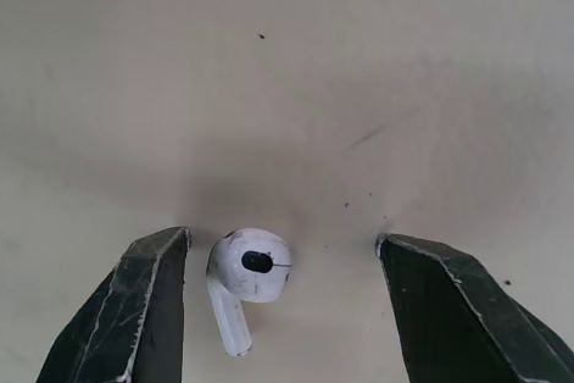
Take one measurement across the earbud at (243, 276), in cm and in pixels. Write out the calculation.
Real span ≈ 2.3 cm
Edges: (219, 326), (265, 232)
Span in pixels = √((265 − 219)² + (326 − 232)²) = 105 px
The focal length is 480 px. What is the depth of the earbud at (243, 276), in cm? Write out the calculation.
Distance from the camera = focal length × real span ÷ span in pixels = 480 × 2.3 ÷ 105 = 10.5 cm
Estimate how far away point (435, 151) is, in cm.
9.4
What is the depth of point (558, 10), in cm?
8.5
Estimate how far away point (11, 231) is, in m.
0.099
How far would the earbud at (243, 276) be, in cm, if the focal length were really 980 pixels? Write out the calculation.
Distance from the camera = focal length × real span ÷ span in pixels = 980 × 2.3 ÷ 105 = 21.5 cm
